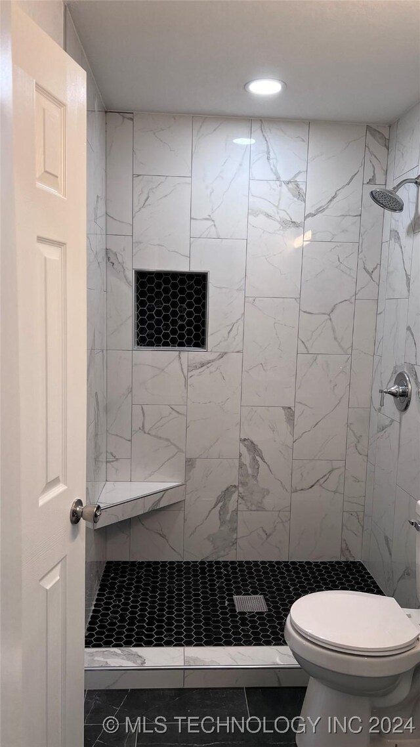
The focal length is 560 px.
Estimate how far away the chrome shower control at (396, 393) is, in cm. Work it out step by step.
Edges: (401, 371), (401, 412)
Physical size ≈ 19.5 cm
Size in pixels = 412 - 371 = 41 px
Distance = focal length × physical size / size in pixels = 560 × 19.5 / 41 = 266.3 cm
